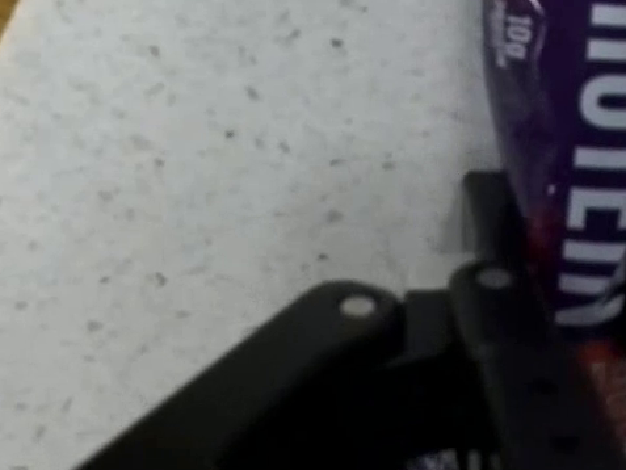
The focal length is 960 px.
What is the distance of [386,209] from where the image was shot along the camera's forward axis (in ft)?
0.569

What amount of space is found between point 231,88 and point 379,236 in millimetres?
38

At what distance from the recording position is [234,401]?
106 millimetres

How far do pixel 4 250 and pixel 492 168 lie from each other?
0.089 metres

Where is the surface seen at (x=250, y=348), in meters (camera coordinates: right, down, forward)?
(-0.007, 0.013, 0.115)

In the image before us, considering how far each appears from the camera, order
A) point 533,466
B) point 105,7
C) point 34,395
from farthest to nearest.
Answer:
point 34,395, point 105,7, point 533,466

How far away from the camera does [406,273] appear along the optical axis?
0.179 meters

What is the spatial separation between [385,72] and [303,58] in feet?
0.047

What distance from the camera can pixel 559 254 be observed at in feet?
0.452

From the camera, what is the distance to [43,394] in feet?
0.625

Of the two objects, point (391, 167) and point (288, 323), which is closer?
point (288, 323)

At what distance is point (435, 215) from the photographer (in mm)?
174

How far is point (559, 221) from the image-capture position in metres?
0.135

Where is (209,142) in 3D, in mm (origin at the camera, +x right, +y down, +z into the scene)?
(-18, -16, 169)

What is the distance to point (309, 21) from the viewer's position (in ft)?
0.522

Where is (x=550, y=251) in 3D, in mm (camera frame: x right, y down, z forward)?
(34, 2, 138)

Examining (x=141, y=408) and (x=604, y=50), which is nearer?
(x=604, y=50)

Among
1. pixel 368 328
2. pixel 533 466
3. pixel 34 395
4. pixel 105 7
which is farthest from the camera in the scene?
pixel 34 395

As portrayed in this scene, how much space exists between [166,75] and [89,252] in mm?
37

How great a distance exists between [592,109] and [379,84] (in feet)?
0.157

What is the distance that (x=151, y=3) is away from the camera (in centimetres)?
15.8
